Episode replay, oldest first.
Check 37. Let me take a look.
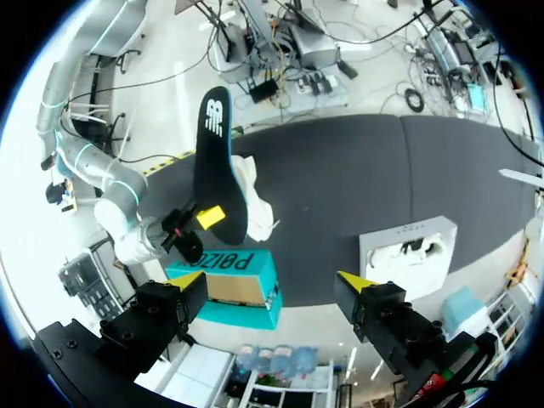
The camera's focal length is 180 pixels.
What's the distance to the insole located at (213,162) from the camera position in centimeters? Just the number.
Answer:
24.8
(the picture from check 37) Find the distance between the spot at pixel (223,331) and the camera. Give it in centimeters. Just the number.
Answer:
213.2
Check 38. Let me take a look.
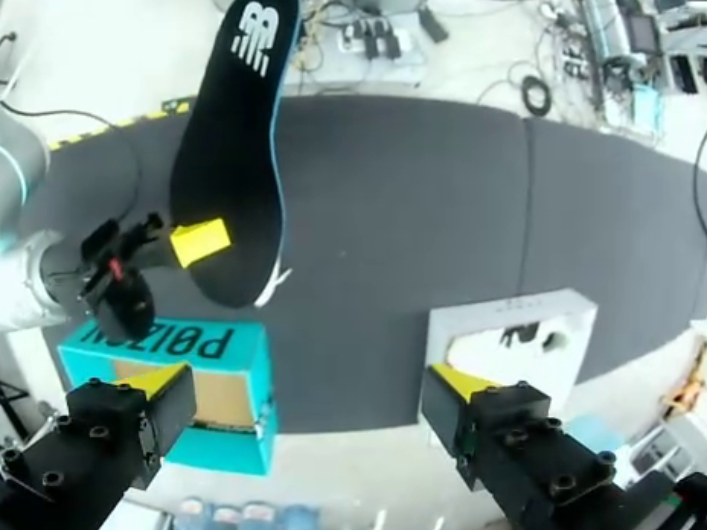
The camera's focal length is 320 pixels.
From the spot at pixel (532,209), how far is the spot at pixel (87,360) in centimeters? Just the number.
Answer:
97.6
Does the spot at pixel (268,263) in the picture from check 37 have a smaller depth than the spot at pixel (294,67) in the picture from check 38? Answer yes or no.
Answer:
yes
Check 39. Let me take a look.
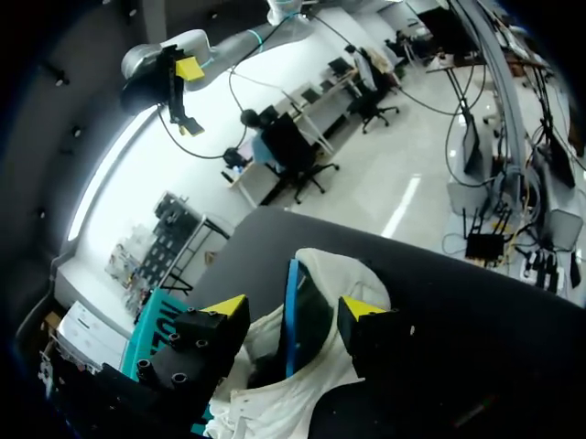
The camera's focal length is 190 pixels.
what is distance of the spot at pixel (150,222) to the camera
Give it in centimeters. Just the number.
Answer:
235.7
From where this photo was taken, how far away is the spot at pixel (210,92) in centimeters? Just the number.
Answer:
234.2
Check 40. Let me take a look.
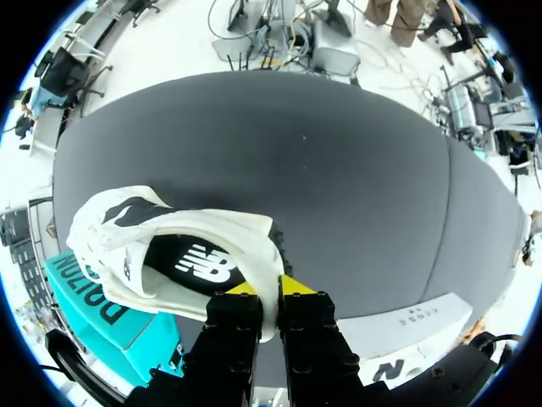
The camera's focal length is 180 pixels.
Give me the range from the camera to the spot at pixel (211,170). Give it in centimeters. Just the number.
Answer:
23.9
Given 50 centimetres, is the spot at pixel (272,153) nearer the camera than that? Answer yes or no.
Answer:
yes
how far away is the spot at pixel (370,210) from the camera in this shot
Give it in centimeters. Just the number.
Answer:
23.6
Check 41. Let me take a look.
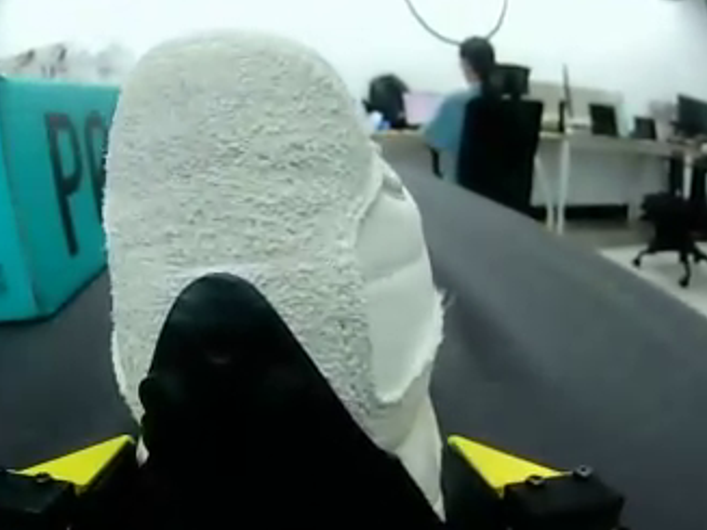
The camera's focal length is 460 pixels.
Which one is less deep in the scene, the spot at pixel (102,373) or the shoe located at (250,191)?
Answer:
shoe located at (250,191)
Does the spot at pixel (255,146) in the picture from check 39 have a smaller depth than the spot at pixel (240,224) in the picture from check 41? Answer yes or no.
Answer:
no
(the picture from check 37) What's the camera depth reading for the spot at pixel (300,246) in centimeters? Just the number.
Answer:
61.3
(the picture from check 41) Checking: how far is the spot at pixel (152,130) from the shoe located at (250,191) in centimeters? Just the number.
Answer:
2.2
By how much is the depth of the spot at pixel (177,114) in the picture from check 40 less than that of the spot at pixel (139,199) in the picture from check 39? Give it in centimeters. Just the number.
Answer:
198.4
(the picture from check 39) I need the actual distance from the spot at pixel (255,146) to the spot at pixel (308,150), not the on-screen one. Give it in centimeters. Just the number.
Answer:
59.8
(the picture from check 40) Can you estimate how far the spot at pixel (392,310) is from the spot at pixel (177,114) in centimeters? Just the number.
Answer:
53.4
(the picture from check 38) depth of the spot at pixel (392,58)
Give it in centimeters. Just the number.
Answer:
100.5
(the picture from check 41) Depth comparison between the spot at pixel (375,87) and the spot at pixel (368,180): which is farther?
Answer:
spot at pixel (375,87)
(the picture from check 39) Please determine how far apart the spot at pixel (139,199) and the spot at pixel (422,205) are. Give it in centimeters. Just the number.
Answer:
337.5
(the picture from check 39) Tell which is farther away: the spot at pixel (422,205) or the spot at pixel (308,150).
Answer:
spot at pixel (308,150)
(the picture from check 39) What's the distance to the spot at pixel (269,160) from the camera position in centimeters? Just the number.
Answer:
210.0
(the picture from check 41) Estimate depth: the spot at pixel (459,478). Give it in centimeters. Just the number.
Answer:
9.3
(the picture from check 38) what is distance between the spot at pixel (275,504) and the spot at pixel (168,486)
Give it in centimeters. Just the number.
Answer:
89.3
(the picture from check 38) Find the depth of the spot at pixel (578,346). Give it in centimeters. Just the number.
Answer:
58.9
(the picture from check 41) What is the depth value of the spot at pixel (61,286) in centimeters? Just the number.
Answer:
25.8
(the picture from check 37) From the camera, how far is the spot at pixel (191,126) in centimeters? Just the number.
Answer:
136.1
